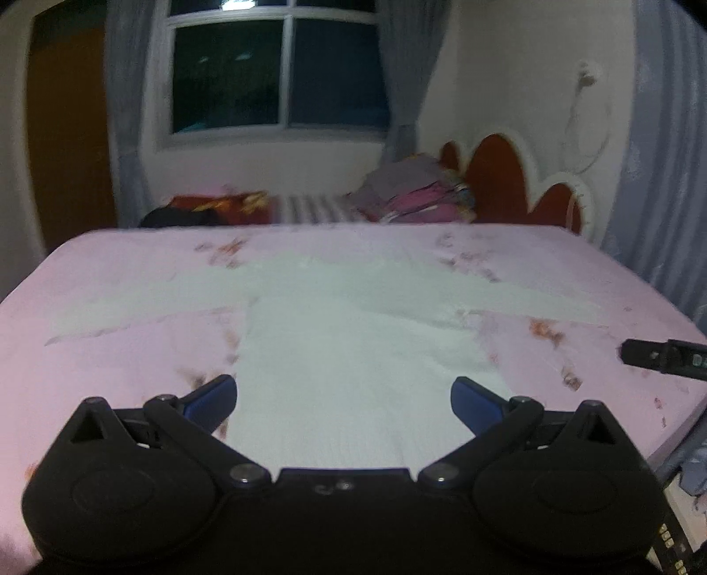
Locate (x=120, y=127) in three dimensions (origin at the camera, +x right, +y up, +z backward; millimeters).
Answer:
(-1385, 1056, -1457)

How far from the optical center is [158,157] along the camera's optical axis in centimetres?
177.2

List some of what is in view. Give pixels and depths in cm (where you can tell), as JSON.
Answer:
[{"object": "long-sleeved sweater", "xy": [354, 354], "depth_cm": 45.1}, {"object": "pink floral bedsheet", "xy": [111, 354], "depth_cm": 38.2}, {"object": "dark window", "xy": [274, 67]}]

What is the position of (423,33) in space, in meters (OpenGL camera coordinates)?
(0.519, 1.784, -1.628)

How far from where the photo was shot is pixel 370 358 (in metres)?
0.447

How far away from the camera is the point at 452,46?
1.732m

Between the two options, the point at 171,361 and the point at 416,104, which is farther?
the point at 416,104

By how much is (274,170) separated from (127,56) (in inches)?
51.73

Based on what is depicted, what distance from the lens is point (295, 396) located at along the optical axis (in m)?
0.374

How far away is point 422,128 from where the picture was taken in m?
2.061

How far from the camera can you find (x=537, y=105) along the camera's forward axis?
1229mm

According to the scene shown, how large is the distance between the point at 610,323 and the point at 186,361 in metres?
0.805

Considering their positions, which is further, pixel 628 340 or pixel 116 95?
pixel 116 95

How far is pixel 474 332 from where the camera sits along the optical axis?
0.513 metres

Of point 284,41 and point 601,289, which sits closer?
point 601,289

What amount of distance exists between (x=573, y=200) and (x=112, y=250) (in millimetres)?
1650

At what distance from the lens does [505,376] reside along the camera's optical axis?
0.425m

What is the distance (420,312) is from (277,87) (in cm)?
199.1
